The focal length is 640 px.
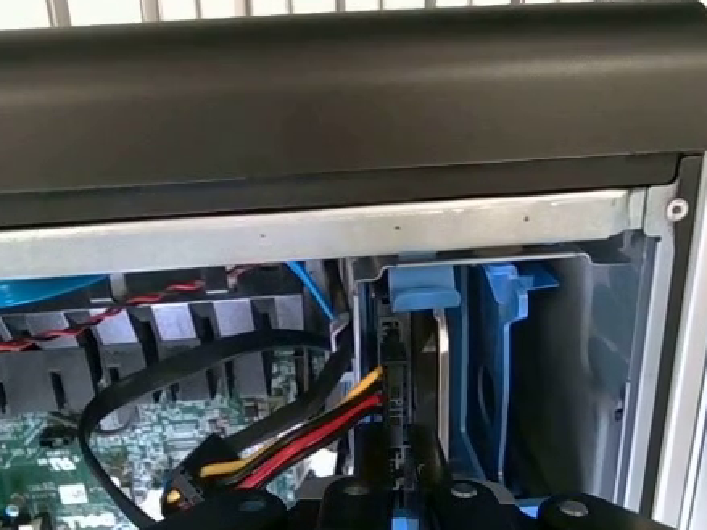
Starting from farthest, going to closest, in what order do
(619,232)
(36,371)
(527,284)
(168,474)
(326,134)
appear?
(168,474)
(36,371)
(527,284)
(619,232)
(326,134)

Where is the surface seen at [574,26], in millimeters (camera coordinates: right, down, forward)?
(44, -48, 127)

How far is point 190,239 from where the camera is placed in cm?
13.1

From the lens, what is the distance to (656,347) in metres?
0.15

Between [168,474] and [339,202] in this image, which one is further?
[168,474]

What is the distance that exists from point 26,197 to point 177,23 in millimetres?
46

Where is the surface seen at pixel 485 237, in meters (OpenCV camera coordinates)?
(0.028, -0.006, 0.135)

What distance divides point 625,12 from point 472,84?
0.117 ft

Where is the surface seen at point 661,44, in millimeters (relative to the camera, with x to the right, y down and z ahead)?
(61, -44, 126)

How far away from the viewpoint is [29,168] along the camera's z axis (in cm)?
12.2

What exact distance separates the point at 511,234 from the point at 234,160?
60 millimetres

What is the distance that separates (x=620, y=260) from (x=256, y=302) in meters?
0.11

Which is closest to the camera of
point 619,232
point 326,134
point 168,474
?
point 326,134

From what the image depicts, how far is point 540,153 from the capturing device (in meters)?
0.13

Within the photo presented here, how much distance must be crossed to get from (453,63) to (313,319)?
0.11 m

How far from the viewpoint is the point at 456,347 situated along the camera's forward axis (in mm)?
204

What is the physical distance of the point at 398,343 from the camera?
0.514 feet

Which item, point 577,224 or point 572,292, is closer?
point 577,224

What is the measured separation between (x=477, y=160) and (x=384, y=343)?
0.05 metres

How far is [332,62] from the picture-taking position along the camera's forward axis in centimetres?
12.3

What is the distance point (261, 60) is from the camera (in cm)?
12.2

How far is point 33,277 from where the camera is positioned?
0.13 m

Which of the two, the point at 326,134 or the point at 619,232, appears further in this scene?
the point at 619,232
